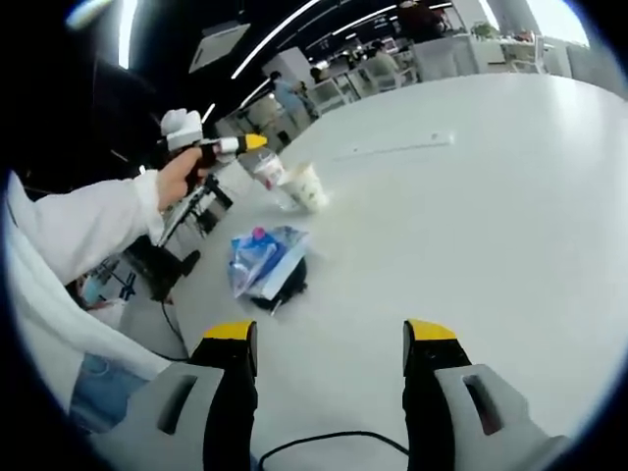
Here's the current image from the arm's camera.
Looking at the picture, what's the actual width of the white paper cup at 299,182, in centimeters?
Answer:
Around 5.7 centimeters
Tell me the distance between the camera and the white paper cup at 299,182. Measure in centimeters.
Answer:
Around 34.1 centimeters
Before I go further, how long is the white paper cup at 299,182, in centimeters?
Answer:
Around 9.1 centimeters
